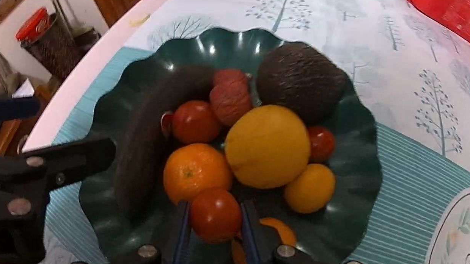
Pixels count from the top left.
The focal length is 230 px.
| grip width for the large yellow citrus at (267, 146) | 51 mm |
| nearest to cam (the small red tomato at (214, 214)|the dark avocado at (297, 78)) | The small red tomato |
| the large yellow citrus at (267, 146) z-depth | 126 mm |
